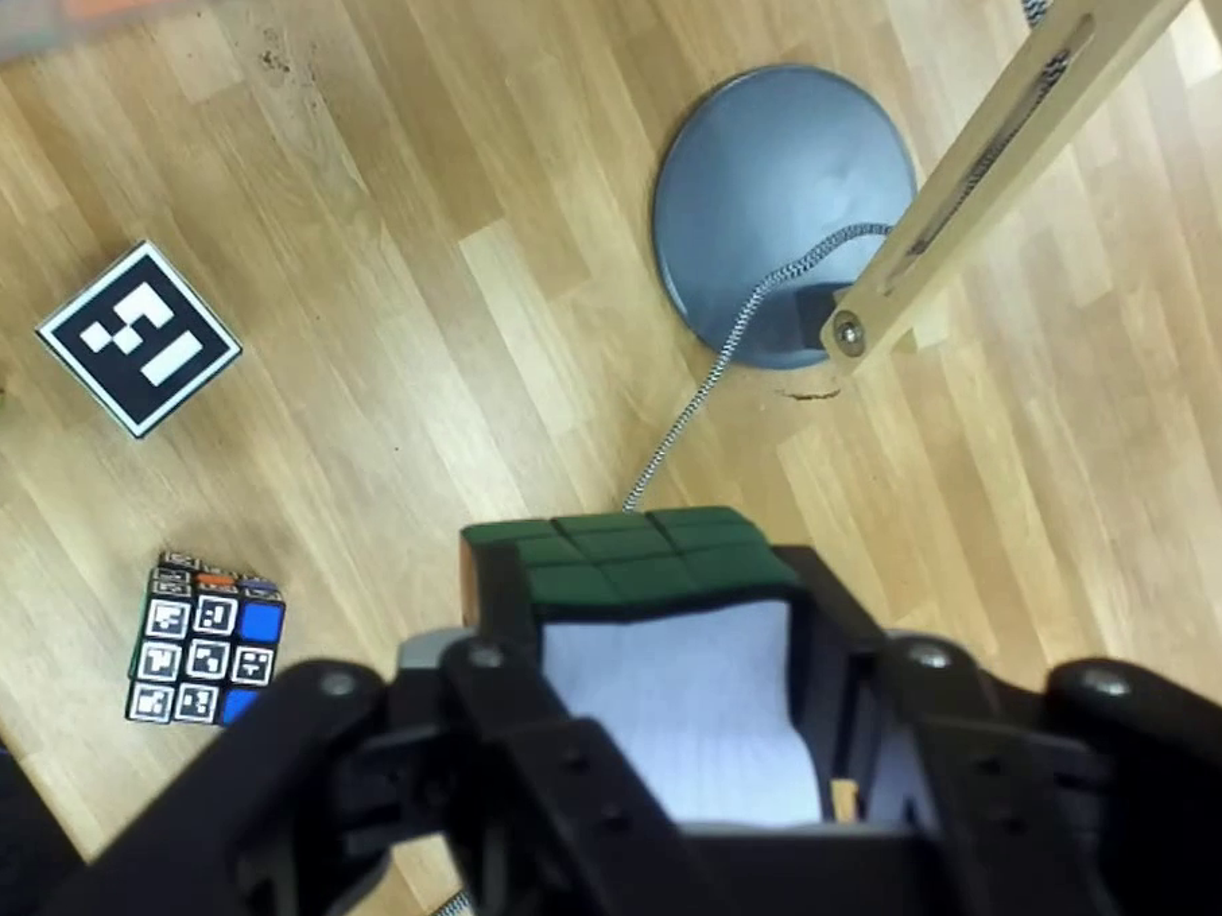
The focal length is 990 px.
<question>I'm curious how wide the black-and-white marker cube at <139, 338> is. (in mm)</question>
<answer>54mm</answer>
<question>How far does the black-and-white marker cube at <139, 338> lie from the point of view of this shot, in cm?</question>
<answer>37.9cm</answer>
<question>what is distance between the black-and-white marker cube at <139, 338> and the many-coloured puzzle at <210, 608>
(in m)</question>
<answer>0.111m</answer>
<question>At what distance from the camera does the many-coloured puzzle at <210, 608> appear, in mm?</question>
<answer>402mm</answer>
